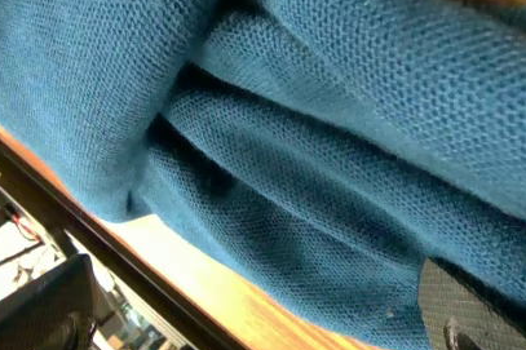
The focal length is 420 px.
### In the gripper's camera frame: up or down to point at the blue fabric at (357, 125)?
up

### How much distance separates the camera from the blue fabric at (357, 125) (meters)? Round it.
0.08 meters

### left or right to line up w/ the blue fabric at (357, 125)?
right

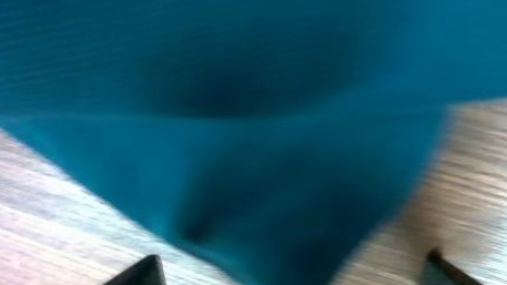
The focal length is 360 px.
### In the gripper's camera frame: up or down to point at the blue fabric at (231, 77)?
up

### How much distance separates the camera from the blue fabric at (231, 77) (meters)? Round it.
0.09 meters

### left or right to line up w/ the blue fabric at (231, 77)?
left

